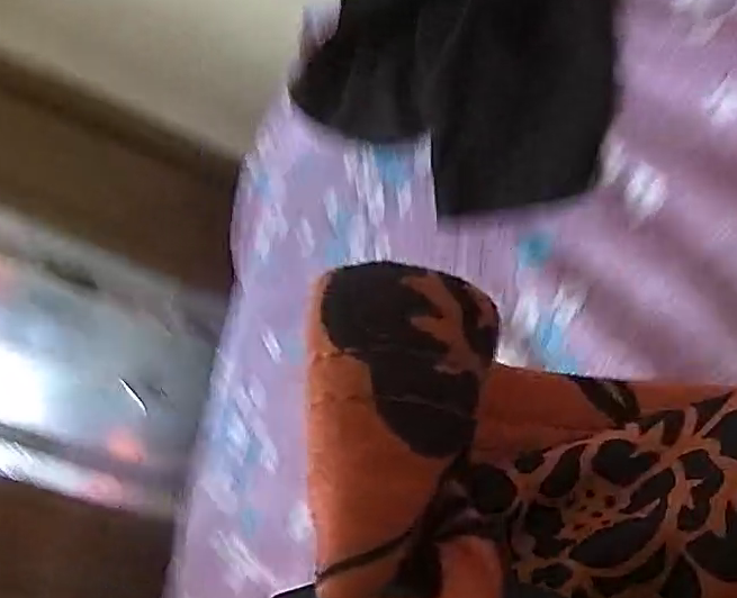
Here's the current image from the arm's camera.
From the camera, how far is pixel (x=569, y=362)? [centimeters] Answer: 31.4 centimeters
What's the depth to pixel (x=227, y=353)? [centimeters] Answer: 68.5 centimeters
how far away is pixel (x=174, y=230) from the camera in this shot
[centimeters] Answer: 106.7 centimeters
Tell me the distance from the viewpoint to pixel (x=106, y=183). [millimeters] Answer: 1015 millimeters
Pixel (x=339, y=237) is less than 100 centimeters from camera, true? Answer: yes
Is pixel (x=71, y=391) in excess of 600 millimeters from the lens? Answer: yes
